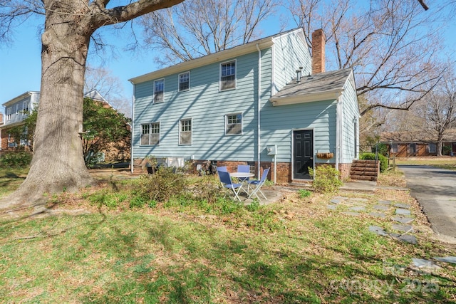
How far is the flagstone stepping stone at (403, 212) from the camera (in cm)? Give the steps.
Endpoints: (395, 211), (410, 213)
Actual span ~ 35.4 cm
Span in the image = sqrt((410 - 395)**2 + (213 - 211)**2) = 15 px
Focal length ~ 230 px
Distance = focal length * actual span / span in the image = 230 * 35.4 / 15 = 542.8 cm
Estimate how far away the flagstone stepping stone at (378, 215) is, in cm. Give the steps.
Endpoints: (369, 213), (385, 216)
Actual span ~ 35.9 cm
Span in the image = sqrt((385 - 369)**2 + (216 - 213)**2) = 16 px
Distance = focal length * actual span / span in the image = 230 * 35.9 / 16 = 516.1 cm
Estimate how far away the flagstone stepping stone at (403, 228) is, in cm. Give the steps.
Endpoints: (391, 227), (412, 228)
Actual span ~ 36.7 cm
Span in the image = sqrt((412 - 391)**2 + (228 - 227)**2) = 21 px
Distance = focal length * actual span / span in the image = 230 * 36.7 / 21 = 402.0 cm
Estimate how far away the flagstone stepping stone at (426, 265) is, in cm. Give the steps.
Endpoints: (411, 262), (440, 268)
Actual span ~ 35.7 cm
Span in the image = sqrt((440 - 411)**2 + (268 - 262)**2) = 30 px
Distance = focal length * actual span / span in the image = 230 * 35.7 / 30 = 273.7 cm
